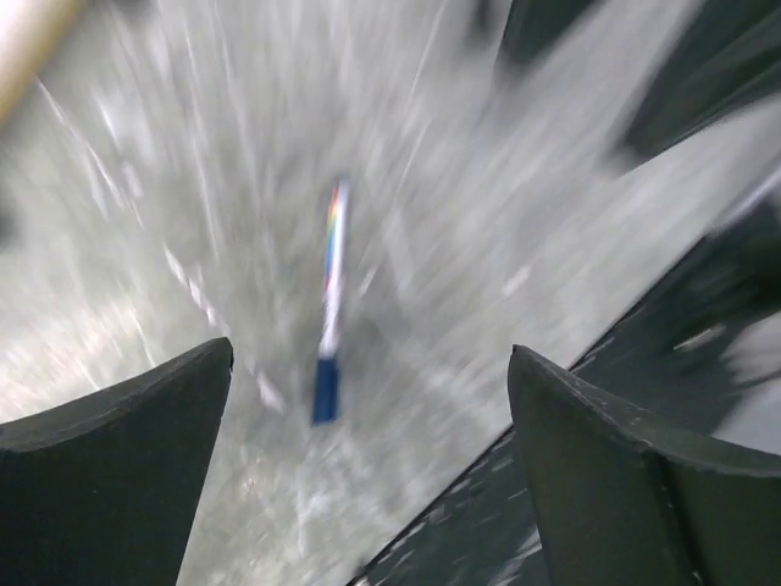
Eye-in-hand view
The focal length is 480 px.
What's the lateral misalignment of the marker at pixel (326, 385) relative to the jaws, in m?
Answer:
left by 0.03 m
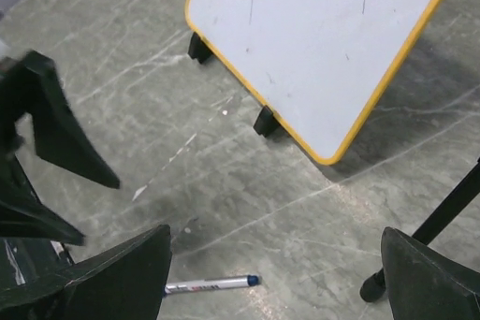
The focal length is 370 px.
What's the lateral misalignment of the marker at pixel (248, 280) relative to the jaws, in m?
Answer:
left by 0.03 m
